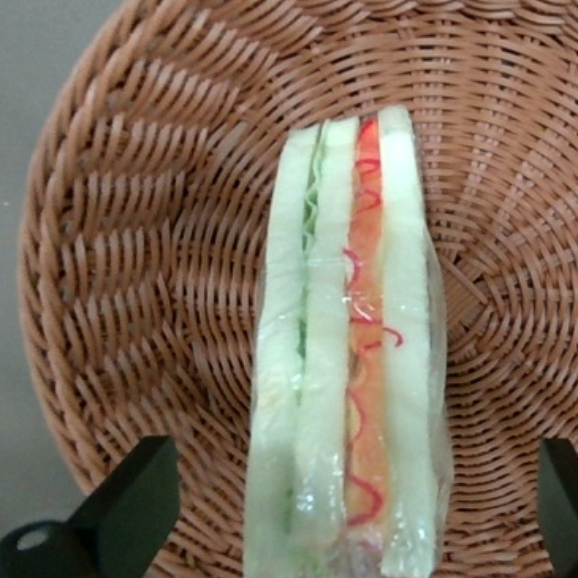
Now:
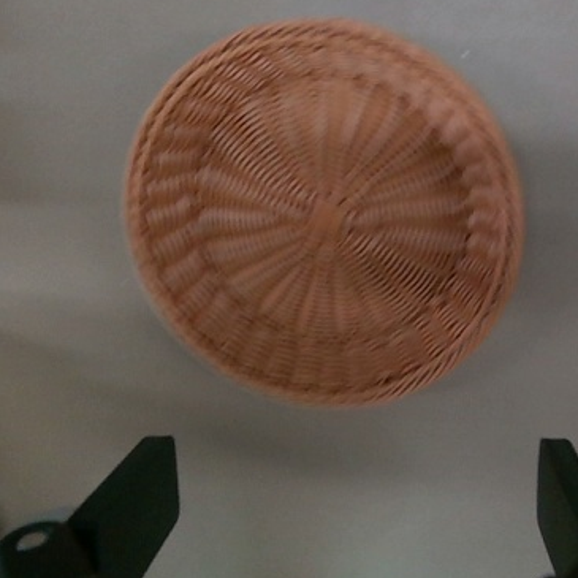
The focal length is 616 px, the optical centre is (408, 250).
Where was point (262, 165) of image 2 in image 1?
hidden
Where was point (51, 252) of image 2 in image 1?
out of view
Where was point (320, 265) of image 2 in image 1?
hidden
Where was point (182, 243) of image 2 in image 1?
[135, 255]
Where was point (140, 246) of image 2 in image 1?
[42, 236]
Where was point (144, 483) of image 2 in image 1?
on the gripper
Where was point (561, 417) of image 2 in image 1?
out of view
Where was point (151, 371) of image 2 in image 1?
out of view
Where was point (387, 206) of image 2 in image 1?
[547, 312]
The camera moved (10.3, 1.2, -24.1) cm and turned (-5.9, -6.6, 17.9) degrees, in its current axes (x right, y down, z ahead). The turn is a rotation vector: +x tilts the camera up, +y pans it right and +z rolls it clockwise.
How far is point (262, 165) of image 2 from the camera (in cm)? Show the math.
In image 1: hidden, so can't triangulate
Depth ≈ 48.1 cm
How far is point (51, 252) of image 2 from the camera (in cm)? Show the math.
In image 1: out of view, so can't triangulate
Depth ≈ 52.8 cm
